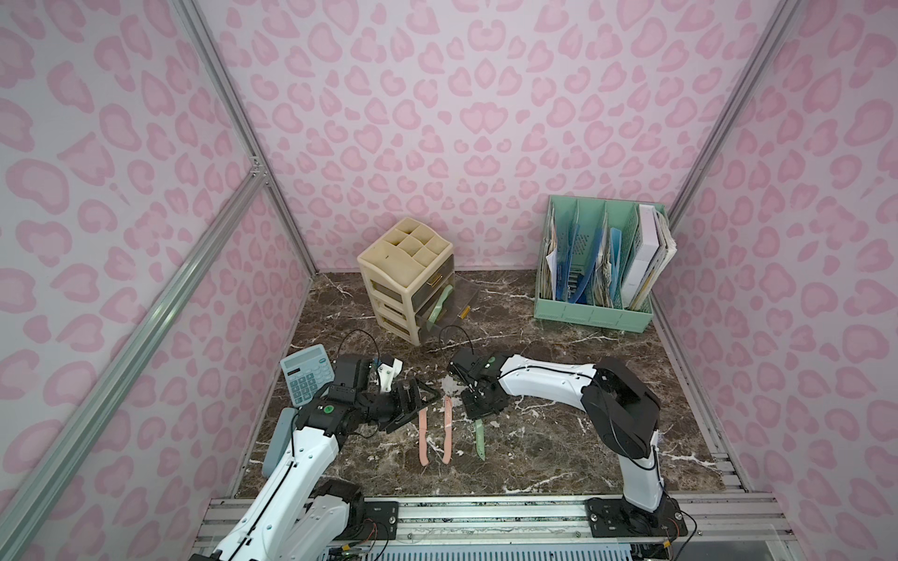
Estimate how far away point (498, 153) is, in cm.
96.5
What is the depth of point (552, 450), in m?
0.848
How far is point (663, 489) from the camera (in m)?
0.640
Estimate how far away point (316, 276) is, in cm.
125.9
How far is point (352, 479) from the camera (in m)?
0.807
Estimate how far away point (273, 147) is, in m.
0.935
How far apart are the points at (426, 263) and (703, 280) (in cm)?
79.2
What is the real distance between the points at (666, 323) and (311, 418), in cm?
107.8
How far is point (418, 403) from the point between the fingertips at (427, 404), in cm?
10.5
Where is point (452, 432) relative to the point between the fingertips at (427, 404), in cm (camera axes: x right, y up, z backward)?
5.3, -10.1, -10.3
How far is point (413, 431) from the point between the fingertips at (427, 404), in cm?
15.4
